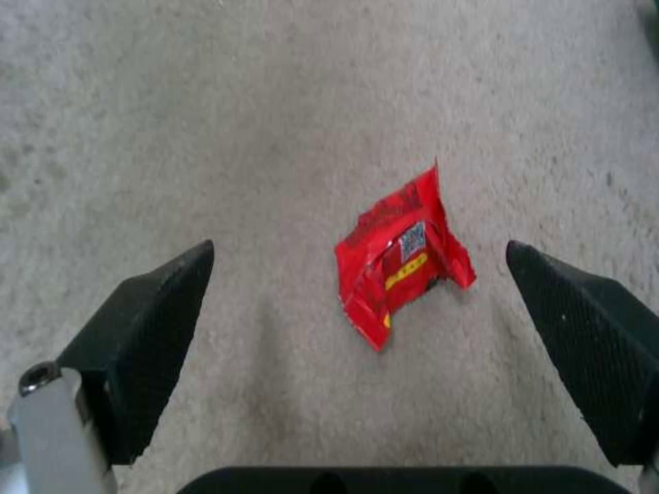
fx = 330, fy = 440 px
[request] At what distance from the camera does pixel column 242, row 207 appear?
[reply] About 0.17 m.
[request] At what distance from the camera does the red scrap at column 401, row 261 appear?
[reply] About 0.15 m.
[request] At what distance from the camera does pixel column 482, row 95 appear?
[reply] About 0.20 m.
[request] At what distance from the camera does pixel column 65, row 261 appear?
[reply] About 0.16 m.
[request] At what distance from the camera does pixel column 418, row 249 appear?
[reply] About 0.15 m.
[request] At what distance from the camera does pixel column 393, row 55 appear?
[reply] About 0.20 m.
